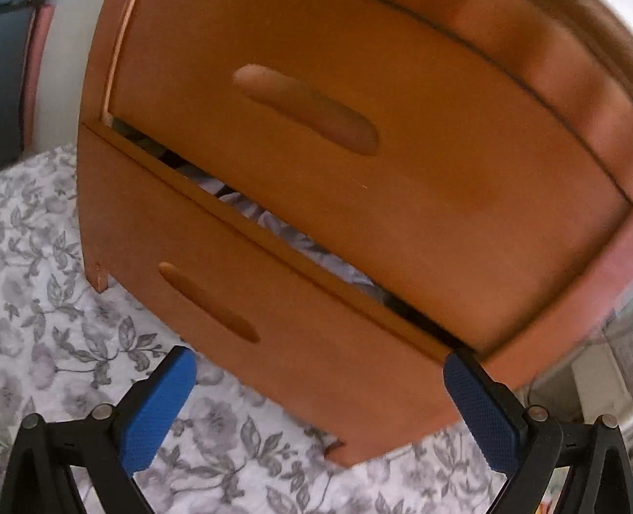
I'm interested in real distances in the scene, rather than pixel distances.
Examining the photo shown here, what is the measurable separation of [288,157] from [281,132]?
1.5cm

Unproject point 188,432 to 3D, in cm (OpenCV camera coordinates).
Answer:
(-14.6, 19.8, 27.3)

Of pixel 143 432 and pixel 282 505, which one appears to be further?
pixel 282 505

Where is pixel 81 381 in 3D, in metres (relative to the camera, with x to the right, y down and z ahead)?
(-0.271, 0.143, 0.242)

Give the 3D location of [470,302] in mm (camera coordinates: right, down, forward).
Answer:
(95, 28, 166)

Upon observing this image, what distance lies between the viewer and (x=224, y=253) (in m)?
0.193

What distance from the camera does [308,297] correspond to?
7.16 inches

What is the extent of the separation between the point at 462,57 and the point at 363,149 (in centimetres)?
7.4

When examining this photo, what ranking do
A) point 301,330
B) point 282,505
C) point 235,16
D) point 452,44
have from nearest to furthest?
point 452,44 < point 235,16 < point 301,330 < point 282,505

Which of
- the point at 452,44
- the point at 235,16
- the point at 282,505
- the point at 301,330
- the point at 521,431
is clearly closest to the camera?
the point at 521,431

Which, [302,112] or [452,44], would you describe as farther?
[302,112]

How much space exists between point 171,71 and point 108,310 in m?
0.312

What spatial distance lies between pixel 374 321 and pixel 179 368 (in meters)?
0.116

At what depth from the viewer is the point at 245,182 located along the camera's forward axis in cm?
18.2

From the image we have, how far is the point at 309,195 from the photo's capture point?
0.172m

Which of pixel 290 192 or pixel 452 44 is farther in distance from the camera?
pixel 290 192

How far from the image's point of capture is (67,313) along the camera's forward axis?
0.283 m

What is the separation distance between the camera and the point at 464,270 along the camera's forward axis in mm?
159

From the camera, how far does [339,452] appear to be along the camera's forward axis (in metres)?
0.302

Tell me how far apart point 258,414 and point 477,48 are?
1.329 feet

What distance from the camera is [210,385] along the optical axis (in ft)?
1.079

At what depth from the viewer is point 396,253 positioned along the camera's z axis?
0.170 meters

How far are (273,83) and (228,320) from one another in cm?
17.6
